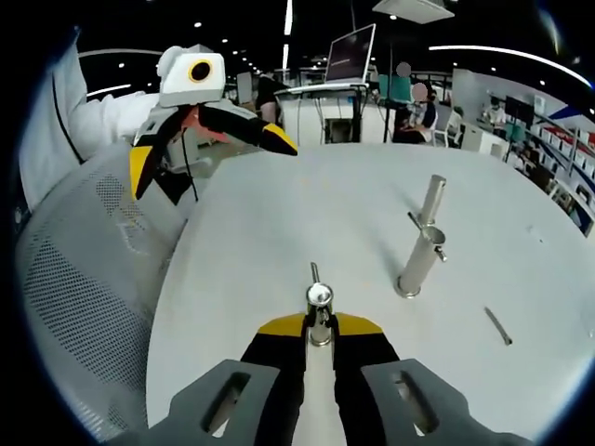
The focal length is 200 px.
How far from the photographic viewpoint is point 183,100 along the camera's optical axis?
0.150 m

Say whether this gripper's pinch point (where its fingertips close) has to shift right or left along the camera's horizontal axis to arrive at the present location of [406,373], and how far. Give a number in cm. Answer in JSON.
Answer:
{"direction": "right", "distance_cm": 2.9}

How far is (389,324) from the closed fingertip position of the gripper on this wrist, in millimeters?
60

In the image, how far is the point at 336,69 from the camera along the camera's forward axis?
0.615m

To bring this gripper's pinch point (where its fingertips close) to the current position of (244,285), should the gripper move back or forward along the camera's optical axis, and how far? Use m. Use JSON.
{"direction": "forward", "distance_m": 0.043}

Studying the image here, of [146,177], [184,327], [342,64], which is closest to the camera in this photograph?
[146,177]

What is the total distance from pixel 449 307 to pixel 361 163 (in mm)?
331

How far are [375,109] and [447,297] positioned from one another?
1.988 meters

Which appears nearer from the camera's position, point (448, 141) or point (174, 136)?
point (174, 136)

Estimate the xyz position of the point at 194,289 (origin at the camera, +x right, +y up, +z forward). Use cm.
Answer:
(-11.2, -6.1, 16.3)

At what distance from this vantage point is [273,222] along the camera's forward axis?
241 mm

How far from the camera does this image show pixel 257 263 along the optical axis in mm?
190

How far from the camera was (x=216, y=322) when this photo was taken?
0.138 metres

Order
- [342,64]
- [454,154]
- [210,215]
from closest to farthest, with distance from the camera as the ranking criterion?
[210,215], [454,154], [342,64]

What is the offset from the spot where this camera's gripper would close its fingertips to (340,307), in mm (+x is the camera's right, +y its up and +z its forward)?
(21, -3, 24)

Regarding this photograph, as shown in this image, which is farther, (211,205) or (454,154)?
(454,154)

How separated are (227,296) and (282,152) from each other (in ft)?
0.506

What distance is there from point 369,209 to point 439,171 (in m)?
0.268

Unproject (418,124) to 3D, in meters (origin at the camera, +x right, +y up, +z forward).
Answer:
(1.208, 1.145, 1.729)

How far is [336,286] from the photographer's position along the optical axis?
6.52 inches

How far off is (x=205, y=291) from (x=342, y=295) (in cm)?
12.6

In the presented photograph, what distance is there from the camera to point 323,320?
109mm

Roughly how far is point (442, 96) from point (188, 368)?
586.1cm

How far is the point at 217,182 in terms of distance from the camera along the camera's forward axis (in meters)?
0.350

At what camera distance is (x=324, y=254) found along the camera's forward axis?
7.74 inches

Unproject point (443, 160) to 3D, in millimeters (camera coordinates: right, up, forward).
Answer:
(376, 188, 438)

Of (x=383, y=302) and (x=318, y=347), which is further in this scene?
(x=383, y=302)
